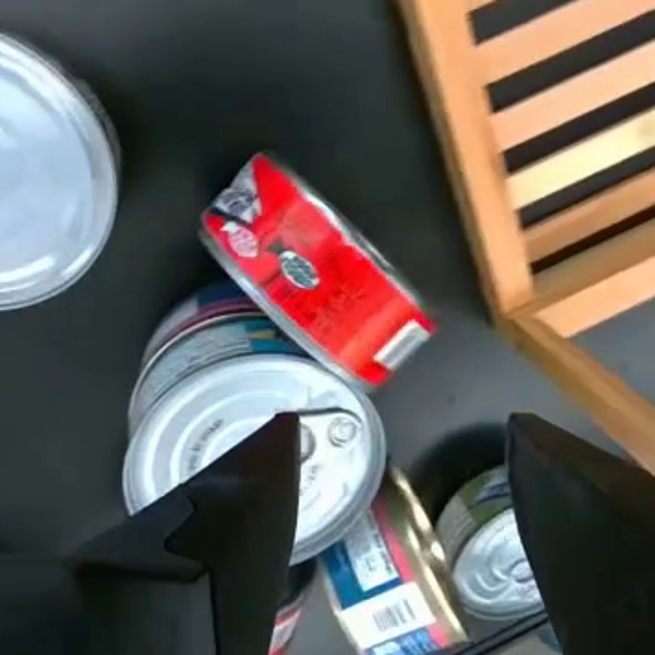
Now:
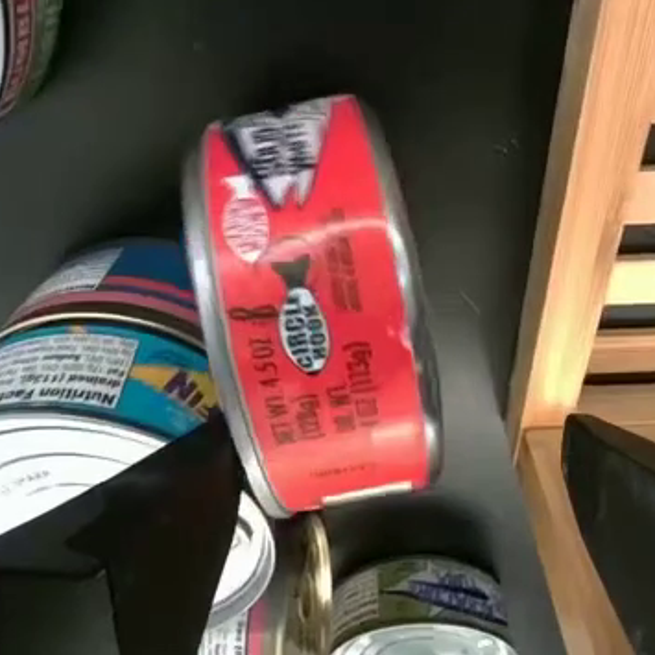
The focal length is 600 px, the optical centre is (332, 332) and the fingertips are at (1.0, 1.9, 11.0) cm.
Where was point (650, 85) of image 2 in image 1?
[473, 64]
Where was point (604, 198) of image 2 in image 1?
[480, 140]
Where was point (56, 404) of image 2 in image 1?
[220, 358]
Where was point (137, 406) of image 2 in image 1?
[265, 347]
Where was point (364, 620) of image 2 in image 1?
[469, 528]
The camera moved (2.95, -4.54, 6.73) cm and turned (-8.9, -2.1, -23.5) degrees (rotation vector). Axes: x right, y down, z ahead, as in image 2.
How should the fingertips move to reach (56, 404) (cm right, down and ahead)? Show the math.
Match in image 1: (220, 358)
Lens distortion: small
With the camera's turn undone = (220, 358) rotated by (8.9, 2.1, 23.5) degrees = (259, 224)
Shift in x = 259 - 56 = 203 px
Pixels from centre = 259 - 332 = -73 px
Depth = (focal length × move right - pixels from centre × move ahead) / shift = (600 × 2.95 - (-73) × 6.73) / 203 = (1770 - (-491.29)) / 203 = 2261.29 / 203 = 11.1 cm
Right of the camera = (x - centre x) × depth / focal length = (56 - 332) × 11.1 / 600 = -5.1 cm
Down from the camera = (y - centre y) × depth / focal length = (404 - 332) × 11.1 / 600 = 1.3 cm
From the fingertips = (right, down, depth) - fingertips = (-5.1, 1.3, 11.1) - (1.0, 1.9, 11.0) = (-6.1, -0.6, 0.1) cm
Would the fingertips close on that exact spot? no
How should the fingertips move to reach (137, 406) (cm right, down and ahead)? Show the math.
Match in image 1: (265, 347)
Lens distortion: small
With the camera's turn undone = (265, 347) rotated by (8.9, 2.1, 23.5) degrees = (305, 232)
Shift in y = 232 - 406 = -174 px
Pixels from centre = 232 - 332 = -100 px
Depth = (focal length × move down - pixels from centre × move ahead) / shift = (600 × (-4.54) - (-100) × 6.73) / (-174) = (-2724 - (-673)) / (-174) = -2051 / (-174) = 11.8 cm
Right of the camera = (x - centre x) × depth / focal length = (137 - 332) × 11.8 / 600 = -3.8 cm
Down from the camera = (y - centre y) × depth / focal length = (406 - 332) × 11.8 / 600 = 1.5 cm
From the fingertips = (right, down, depth) - fingertips = (-3.8, 1.5, 11.8) - (1.0, 1.9, 11.0) = (-4.8, -0.4, 0.8) cm
Would the fingertips close on that exact spot? maybe
